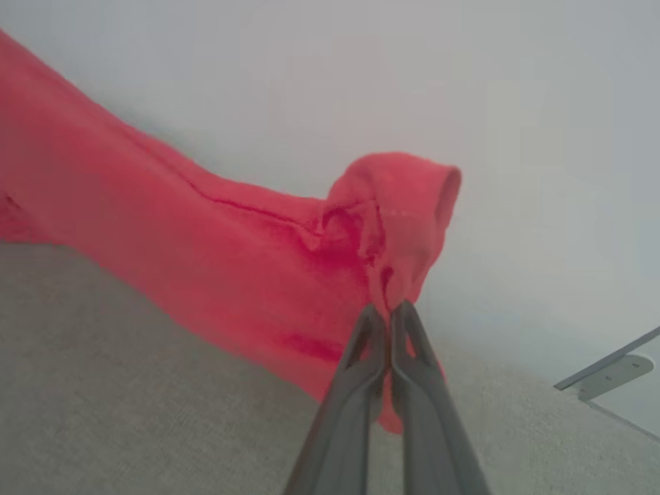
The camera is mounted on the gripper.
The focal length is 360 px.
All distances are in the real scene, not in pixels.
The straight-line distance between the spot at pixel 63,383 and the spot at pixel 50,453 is 4.0 centimetres.
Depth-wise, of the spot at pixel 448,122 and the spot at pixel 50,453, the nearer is the spot at pixel 50,453.
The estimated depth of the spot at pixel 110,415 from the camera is 23.0 centimetres.
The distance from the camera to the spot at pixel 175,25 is 37.6 centimetres.
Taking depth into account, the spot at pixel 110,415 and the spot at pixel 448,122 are 33.1 centimetres apart.
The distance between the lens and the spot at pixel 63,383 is 23.9 centimetres.
